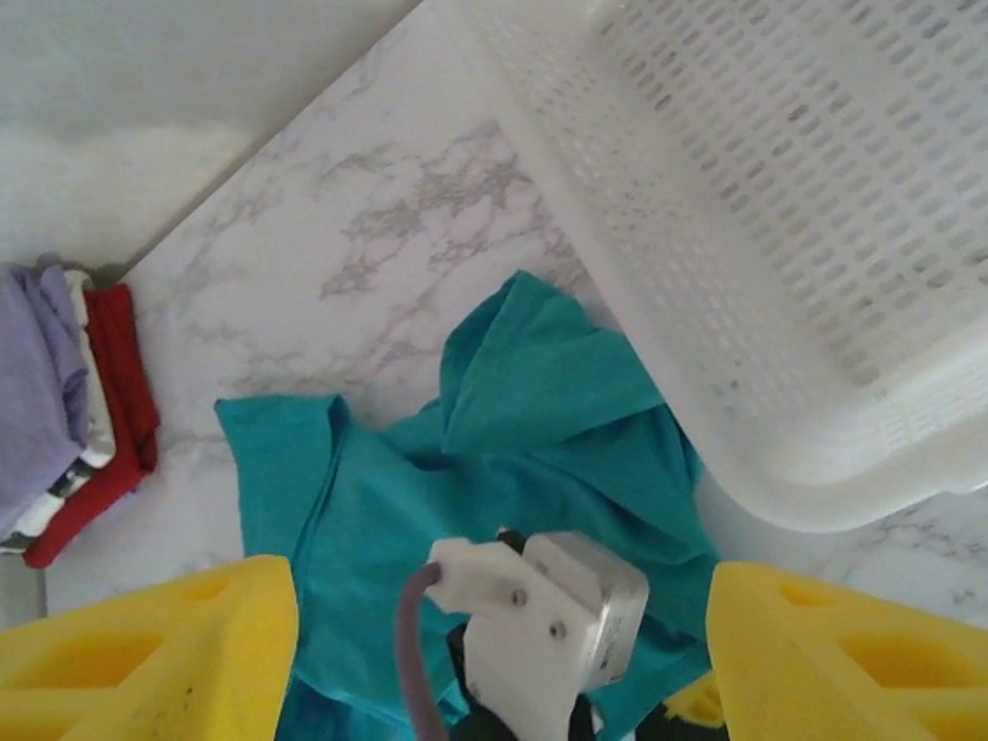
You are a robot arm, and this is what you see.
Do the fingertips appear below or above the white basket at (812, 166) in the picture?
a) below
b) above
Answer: a
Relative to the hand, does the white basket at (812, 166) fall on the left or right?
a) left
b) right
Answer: b
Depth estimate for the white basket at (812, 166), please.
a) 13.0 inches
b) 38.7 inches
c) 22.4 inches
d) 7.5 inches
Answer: a
